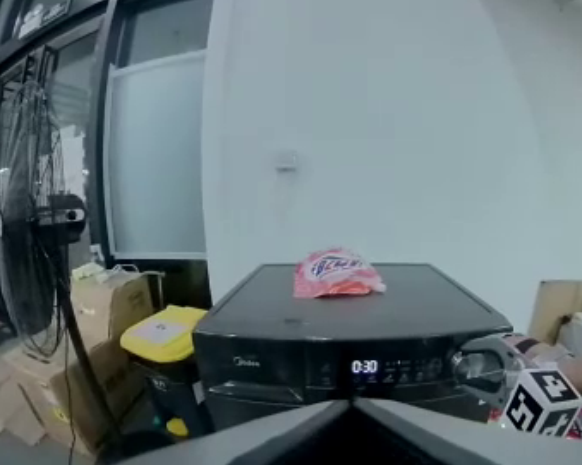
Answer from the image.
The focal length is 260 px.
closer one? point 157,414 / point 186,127 point 157,414
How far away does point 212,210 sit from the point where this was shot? about 115.5 centimeters
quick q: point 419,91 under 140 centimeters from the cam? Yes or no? yes
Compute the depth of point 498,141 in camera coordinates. about 93.3 centimeters
